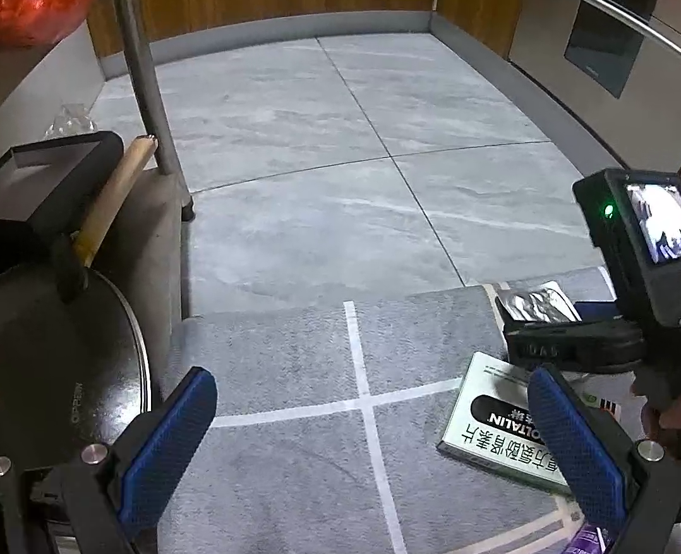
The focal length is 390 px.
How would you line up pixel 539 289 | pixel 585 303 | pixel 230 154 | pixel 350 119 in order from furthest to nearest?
pixel 350 119, pixel 230 154, pixel 539 289, pixel 585 303

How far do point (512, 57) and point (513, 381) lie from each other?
99.8 centimetres

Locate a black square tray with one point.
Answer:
[38, 179]

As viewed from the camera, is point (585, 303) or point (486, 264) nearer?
point (585, 303)

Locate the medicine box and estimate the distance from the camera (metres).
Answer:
(500, 430), 0.220 metres

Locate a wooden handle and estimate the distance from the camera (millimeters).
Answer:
(115, 191), 396 millimeters

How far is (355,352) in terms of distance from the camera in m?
0.273

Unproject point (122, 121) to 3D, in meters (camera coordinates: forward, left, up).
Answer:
(0.897, 0.614, 0.424)

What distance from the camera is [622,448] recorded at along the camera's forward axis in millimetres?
63

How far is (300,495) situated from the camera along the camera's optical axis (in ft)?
0.702

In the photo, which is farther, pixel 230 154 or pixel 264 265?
pixel 230 154

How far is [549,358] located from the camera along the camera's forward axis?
0.187m

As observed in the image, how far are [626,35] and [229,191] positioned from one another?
2.822ft

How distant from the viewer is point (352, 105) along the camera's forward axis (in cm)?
90.4

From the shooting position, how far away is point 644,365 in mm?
136

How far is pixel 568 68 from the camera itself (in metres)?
0.693

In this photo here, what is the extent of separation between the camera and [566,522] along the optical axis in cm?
19.4

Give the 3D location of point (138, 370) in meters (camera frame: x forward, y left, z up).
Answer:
(0.267, 0.157, -0.073)

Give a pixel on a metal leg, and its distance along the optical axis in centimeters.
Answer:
(145, 71), 43.1 centimeters

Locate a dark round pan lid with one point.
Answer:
(33, 374)

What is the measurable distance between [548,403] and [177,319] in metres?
0.436

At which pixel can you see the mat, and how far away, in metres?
(279,355), 0.270 metres

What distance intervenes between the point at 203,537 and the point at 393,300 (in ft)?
0.721
